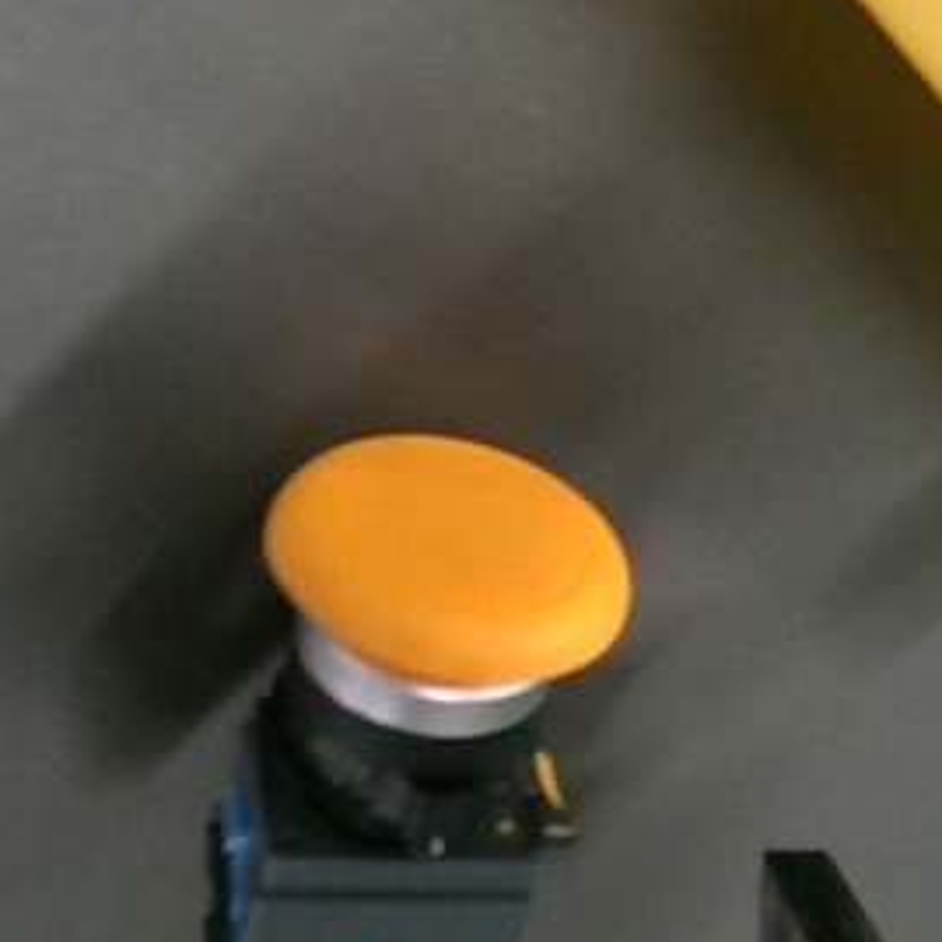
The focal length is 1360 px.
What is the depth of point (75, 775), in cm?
16.9
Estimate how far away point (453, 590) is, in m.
0.14
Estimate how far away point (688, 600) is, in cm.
17.7
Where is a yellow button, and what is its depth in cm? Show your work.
Position in the image: (435, 555)
Edges: (267, 560), (625, 560)
Apparent size = 625 - 267 = 358 px
Actual size ≈ 3.8 cm
Depth = focal length × actual size / apparent size = 1360 × 3.8 / 358 = 14.4 cm
